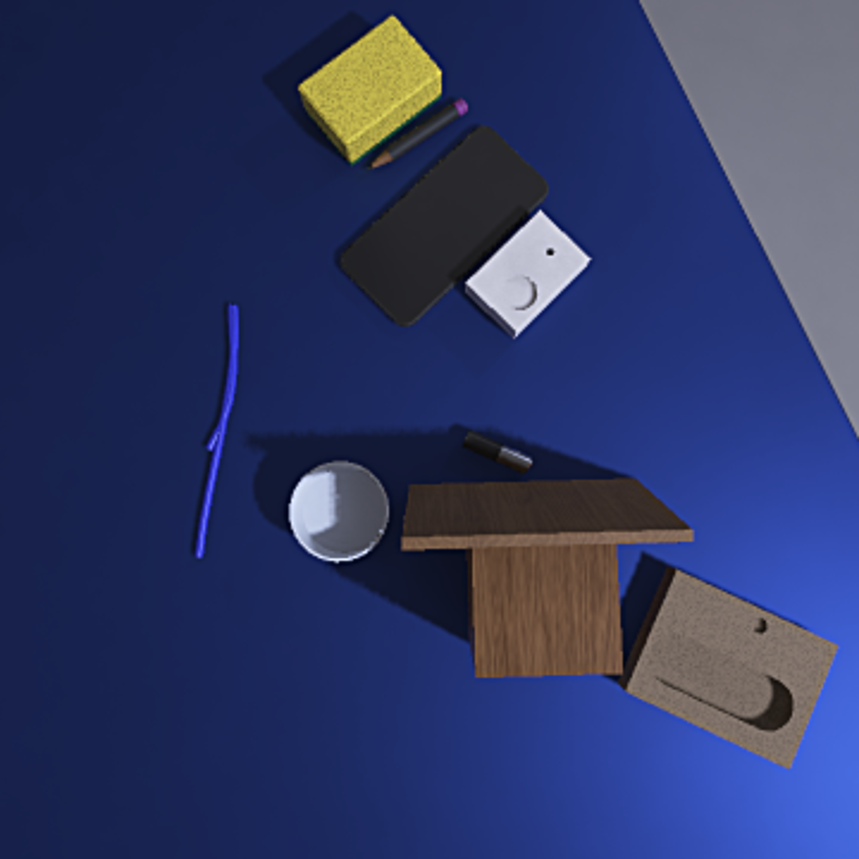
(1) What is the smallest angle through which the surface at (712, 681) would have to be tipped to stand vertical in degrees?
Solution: 90 degrees
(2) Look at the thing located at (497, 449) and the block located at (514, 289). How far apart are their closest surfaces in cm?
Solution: 7.6 centimetres
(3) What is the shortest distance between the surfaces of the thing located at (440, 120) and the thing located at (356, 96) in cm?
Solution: 0.7 centimetres
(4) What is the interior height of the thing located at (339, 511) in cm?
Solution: 3.2 centimetres
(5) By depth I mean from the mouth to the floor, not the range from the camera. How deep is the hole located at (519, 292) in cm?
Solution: 0.4 centimetres
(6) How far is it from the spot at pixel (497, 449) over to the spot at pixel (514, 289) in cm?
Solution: 11.7 centimetres
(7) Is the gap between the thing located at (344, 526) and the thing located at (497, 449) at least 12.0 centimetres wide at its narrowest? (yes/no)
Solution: No
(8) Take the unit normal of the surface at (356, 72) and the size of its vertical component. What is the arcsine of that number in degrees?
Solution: 90 degrees
